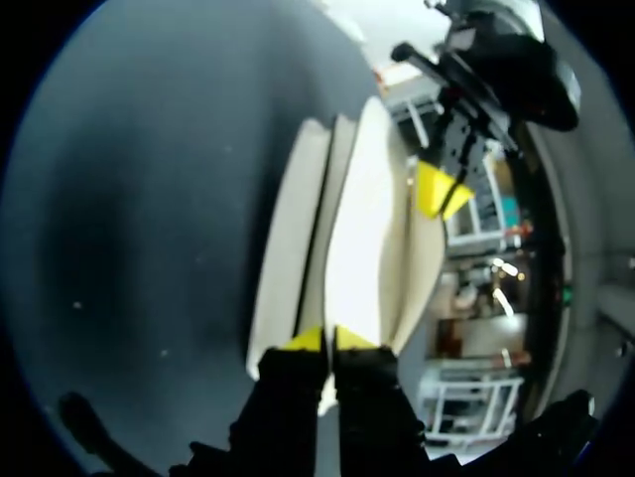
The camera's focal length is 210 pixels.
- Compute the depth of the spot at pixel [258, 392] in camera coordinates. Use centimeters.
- 6.3 centimeters or so.
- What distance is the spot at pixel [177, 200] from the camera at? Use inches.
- Depth: 3.6 inches.
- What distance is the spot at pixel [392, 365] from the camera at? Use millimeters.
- 62 millimeters from the camera.
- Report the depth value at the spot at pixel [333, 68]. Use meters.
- It's about 0.287 meters away.
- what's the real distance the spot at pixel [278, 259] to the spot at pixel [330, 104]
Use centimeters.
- I'd say 24.0 centimeters.
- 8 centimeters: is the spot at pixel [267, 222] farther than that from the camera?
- Yes.
